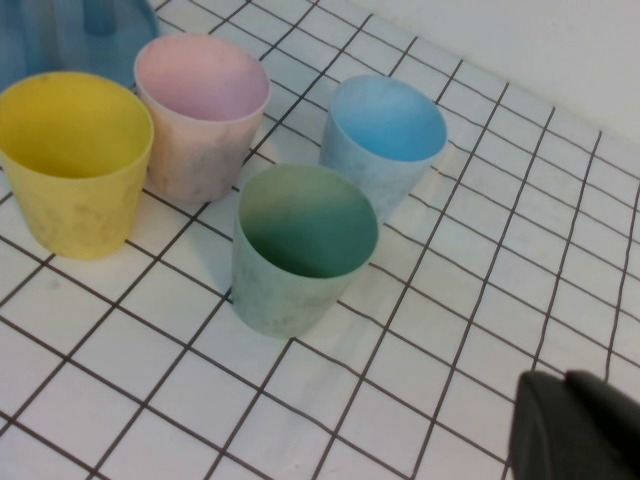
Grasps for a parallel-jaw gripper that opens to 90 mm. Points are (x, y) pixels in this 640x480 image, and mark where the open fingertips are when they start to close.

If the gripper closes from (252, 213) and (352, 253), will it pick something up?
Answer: No

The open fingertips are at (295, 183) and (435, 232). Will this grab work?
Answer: No

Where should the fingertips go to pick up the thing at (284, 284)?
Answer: [[220, 218], [372, 281]]

